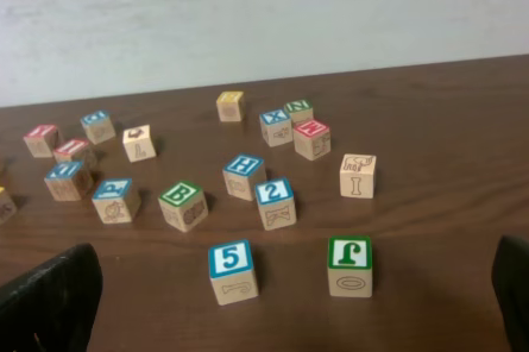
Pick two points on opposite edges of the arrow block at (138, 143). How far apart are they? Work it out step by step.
Actual size ≈ 3.9 cm
Endpoints: (134, 127), (142, 160)
Size in pixels = √((142 − 134)² + (160 − 127)²) = 34 px
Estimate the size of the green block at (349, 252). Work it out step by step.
Actual size ≈ 3.0 cm
Endpoints: (328, 252), (371, 252)
Size in pixels = 371 − 328 = 43 px
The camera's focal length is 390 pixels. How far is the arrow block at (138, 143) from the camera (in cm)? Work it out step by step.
Distance from the camera = focal length × actual size / size in pixels = 390 × 3.9 / 34 = 44.7 cm
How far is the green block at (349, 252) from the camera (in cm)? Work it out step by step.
Distance from the camera = focal length × actual size / size in pixels = 390 × 3.0 / 43 = 27.2 cm
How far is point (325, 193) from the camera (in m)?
0.37
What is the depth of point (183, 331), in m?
0.26
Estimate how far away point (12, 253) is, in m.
0.34
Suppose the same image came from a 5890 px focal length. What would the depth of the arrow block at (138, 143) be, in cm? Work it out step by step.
Distance from the camera = focal length × actual size / size in pixels = 5890 × 3.9 / 34 = 675.6 cm
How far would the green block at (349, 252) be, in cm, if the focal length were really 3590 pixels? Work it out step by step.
Distance from the camera = focal length × actual size / size in pixels = 3590 × 3.0 / 43 = 250.5 cm
